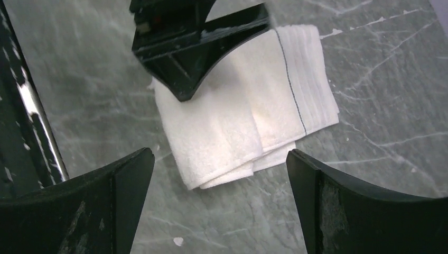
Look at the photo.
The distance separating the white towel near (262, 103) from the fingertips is 0.15 m.
